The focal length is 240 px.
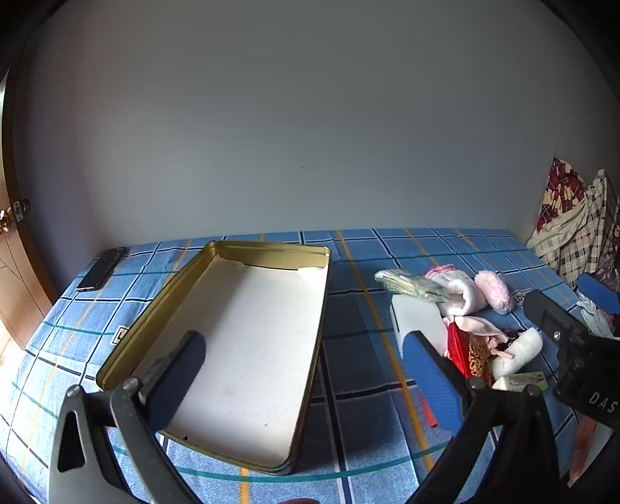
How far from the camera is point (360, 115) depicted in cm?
37.3

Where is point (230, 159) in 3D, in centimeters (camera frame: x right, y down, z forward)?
(-13.7, -20.0, 40.0)

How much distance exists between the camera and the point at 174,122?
343mm

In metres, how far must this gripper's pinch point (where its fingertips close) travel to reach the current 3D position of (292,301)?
0.18

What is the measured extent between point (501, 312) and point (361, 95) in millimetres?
439

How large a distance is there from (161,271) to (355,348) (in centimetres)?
35.0

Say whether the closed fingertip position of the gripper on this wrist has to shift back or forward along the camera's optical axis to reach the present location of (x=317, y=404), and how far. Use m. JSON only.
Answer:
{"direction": "forward", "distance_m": 0.062}

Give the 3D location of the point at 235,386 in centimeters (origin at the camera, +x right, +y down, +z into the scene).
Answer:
(-6.5, 11.7, 20.1)

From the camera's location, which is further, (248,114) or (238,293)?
(248,114)

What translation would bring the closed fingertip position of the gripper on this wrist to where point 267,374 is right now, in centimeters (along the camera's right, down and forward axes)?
(-3.5, 7.3, 8.4)

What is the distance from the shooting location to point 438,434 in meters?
0.15

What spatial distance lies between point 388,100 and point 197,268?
18.03 inches

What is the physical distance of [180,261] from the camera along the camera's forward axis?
1.319ft

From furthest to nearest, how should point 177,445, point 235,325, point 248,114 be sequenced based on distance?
1. point 248,114
2. point 235,325
3. point 177,445

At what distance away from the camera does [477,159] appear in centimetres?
42.1

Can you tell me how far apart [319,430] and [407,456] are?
8.4 centimetres

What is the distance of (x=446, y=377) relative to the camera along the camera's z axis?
0.07m

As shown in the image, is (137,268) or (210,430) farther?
(137,268)

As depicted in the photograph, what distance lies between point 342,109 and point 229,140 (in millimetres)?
218

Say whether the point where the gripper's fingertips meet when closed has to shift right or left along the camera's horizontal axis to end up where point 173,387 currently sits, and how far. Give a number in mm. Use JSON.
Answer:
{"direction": "left", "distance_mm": 49}

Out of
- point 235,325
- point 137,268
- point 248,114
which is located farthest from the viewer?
point 137,268

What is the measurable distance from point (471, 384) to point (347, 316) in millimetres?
229

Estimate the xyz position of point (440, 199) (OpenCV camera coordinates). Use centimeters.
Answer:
(32.3, -15.4, 47.7)

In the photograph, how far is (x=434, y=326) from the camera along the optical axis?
23.3cm

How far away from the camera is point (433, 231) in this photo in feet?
1.62

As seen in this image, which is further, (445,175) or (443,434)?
(445,175)

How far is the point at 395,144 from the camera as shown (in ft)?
1.33
